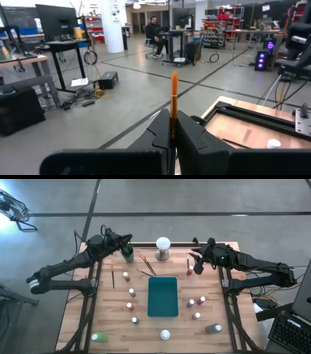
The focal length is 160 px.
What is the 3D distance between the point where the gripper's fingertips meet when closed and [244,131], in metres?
0.60

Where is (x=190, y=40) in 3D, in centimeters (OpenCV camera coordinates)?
(108.9, -155.8, 506.0)

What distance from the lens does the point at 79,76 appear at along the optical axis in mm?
3703

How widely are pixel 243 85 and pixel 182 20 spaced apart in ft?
7.47

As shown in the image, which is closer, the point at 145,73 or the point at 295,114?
the point at 295,114

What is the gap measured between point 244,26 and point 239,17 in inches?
14.09

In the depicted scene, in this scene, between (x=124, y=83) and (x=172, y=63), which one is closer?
(x=124, y=83)

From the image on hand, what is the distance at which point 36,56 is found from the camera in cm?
225.1

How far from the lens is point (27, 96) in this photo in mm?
1990

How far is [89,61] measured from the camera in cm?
307.9

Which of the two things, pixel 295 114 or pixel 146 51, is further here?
pixel 146 51

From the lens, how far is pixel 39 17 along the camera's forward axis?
220.6cm

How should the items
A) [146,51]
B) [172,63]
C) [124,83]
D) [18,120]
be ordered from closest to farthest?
[18,120] < [124,83] < [172,63] < [146,51]

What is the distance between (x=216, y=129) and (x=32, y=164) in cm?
182.7

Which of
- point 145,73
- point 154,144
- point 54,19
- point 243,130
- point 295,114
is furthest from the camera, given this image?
point 145,73

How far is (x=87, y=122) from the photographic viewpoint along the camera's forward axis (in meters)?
2.14

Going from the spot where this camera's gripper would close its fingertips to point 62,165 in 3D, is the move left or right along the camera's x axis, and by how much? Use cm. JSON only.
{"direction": "left", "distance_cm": 3.2}

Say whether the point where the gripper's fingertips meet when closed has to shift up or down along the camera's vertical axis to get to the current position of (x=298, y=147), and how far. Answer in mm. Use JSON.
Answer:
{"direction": "down", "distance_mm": 172}

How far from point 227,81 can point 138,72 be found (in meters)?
2.06

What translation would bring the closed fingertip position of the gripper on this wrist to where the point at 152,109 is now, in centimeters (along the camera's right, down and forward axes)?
(-7.8, 28.4, 226.9)

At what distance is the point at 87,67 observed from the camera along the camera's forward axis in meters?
4.11

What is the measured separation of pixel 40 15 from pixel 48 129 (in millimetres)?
1594

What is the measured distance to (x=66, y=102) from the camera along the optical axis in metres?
2.62

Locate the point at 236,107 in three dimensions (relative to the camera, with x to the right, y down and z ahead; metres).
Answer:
(0.367, 0.086, 0.722)

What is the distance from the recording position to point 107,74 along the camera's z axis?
3.37m

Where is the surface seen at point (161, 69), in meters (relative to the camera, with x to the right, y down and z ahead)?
(0.121, -0.498, 4.085)

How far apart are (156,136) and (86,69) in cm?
432.3
